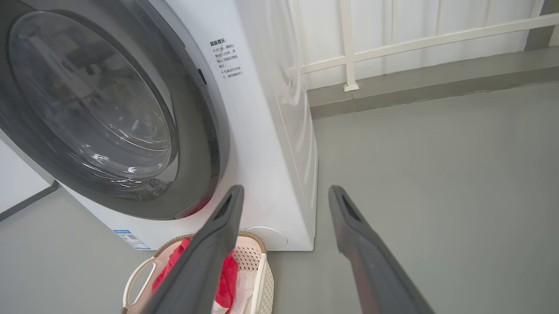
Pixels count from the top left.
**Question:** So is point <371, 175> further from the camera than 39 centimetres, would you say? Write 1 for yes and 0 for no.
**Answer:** 1

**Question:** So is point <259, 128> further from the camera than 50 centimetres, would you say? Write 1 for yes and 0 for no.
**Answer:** 0

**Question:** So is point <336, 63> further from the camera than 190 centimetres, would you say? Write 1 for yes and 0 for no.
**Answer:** 0

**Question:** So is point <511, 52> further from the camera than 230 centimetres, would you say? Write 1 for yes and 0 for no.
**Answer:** 0

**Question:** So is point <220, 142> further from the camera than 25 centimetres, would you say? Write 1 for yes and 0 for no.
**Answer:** 1

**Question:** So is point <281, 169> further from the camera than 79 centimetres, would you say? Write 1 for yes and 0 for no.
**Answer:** 0

